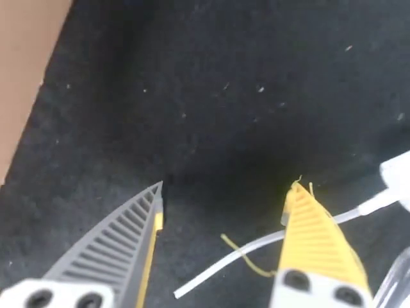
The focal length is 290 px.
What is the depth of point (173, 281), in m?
0.144
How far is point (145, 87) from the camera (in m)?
0.119
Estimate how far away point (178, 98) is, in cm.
12.0
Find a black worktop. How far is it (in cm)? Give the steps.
Position in the image: (256, 77)
Endpoints: (16, 154), (402, 154)
Apparent span = 402 - 16 = 386 px
Real span ≈ 16.6 cm
Distance from the camera = focal length * real span / apparent span = 290 * 16.6 / 386 = 12.5 cm
